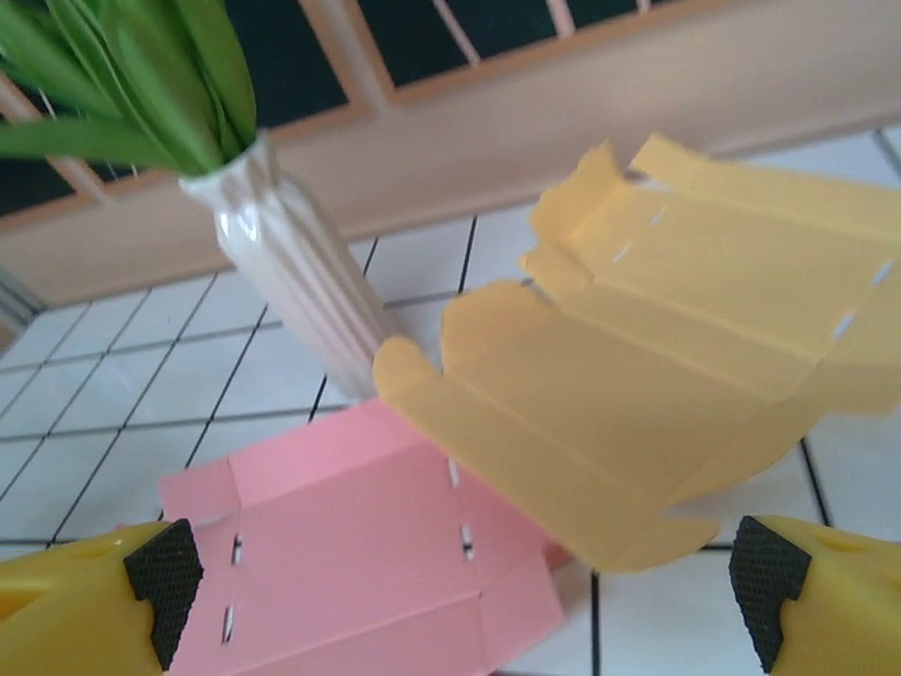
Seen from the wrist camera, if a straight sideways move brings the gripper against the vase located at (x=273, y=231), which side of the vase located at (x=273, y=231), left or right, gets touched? Right.
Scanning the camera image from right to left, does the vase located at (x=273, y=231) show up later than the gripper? Yes.
